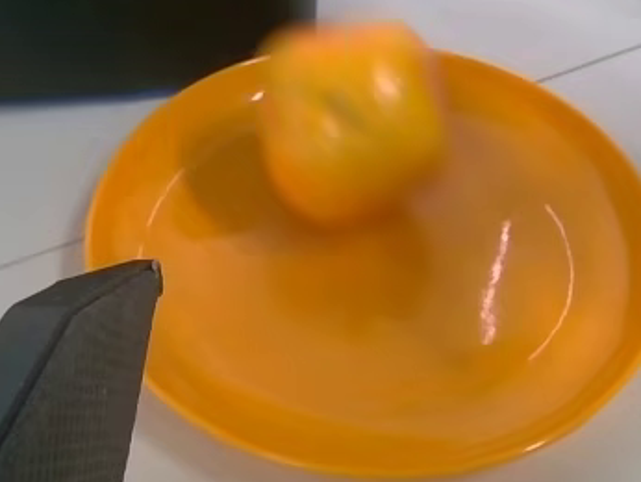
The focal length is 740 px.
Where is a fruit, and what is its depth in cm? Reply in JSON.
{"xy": [351, 114], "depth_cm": 23.4}
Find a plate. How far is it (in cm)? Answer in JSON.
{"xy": [449, 336], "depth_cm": 23.8}
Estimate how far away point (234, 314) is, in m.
0.242
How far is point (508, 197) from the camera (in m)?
0.281
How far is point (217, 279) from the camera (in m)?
0.252
